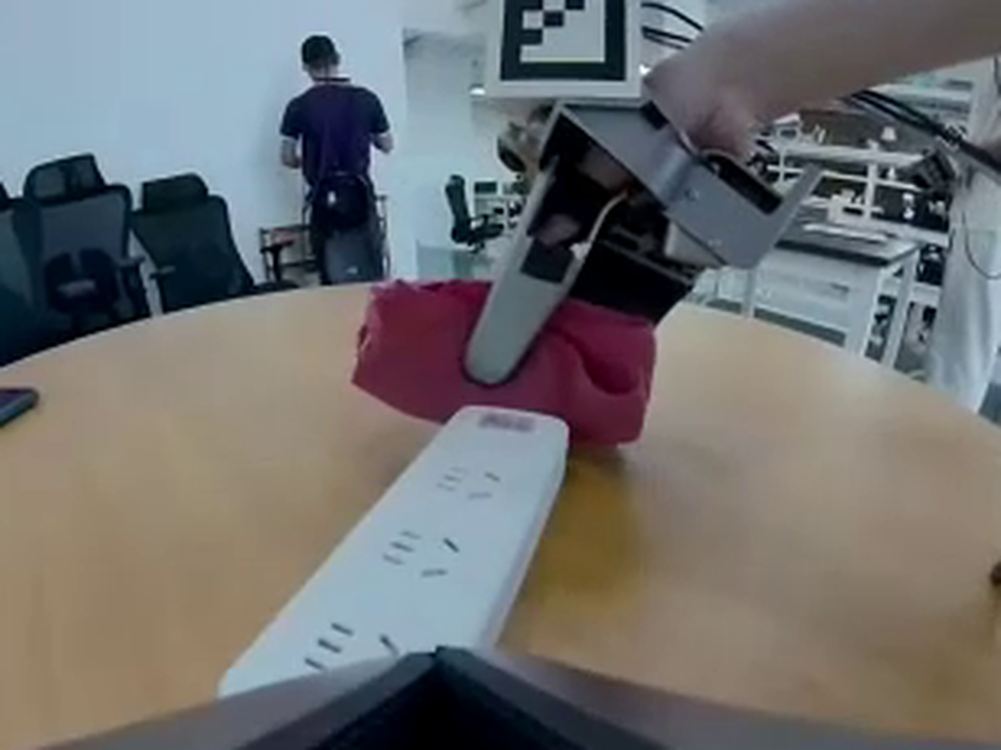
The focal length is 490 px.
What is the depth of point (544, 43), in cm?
17.4
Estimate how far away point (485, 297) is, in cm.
24.0
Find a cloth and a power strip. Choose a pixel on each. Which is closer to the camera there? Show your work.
Cloth: at (589, 365), depth ≈ 23.2 cm
Power strip: at (430, 566), depth ≈ 14.5 cm
Compare the depths: 14.5 < 23.2
Closer: power strip
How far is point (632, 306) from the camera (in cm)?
25.2
